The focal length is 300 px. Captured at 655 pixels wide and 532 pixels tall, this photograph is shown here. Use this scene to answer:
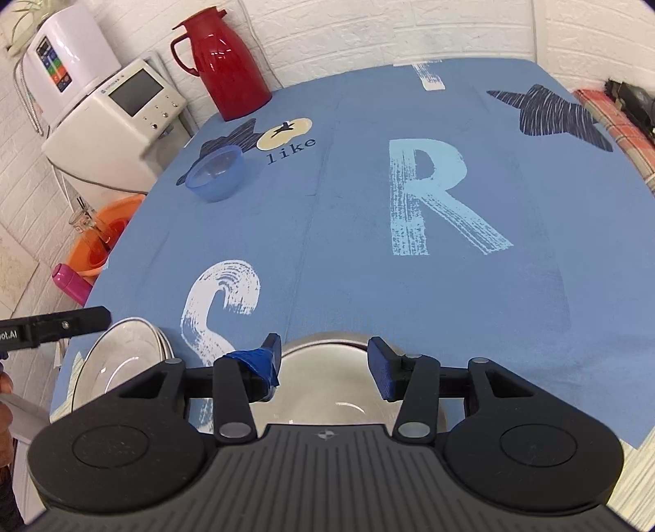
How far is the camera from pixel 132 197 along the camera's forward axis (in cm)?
77.1

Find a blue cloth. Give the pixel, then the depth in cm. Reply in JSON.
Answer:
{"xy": [352, 246], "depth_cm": 30.9}

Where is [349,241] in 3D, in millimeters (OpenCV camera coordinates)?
(23, -26, 313)

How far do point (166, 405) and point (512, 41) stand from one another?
85.2 centimetres

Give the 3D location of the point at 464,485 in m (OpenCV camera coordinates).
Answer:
(0.023, 0.037, 0.038)

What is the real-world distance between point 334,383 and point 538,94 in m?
0.573

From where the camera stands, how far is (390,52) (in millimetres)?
591

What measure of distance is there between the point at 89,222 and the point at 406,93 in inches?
34.61

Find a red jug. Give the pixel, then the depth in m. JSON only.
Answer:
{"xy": [225, 66], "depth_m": 0.569}

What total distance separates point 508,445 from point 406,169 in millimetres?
351

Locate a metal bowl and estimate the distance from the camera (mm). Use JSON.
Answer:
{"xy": [328, 393], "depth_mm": 208}

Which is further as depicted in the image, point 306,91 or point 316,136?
point 306,91

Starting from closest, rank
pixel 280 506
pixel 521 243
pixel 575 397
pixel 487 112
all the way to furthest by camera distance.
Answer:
pixel 280 506 < pixel 575 397 < pixel 521 243 < pixel 487 112

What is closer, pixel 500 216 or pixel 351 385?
pixel 351 385

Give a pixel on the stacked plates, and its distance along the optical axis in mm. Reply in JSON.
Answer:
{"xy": [123, 360], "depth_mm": 297}

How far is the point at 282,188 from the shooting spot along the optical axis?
1.333 ft

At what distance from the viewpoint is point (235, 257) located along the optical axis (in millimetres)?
354

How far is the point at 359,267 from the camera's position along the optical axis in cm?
29.0

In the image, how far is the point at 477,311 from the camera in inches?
8.95

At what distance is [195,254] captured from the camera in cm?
38.5

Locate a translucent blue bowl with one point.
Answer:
(217, 174)

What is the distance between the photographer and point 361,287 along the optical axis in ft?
0.906
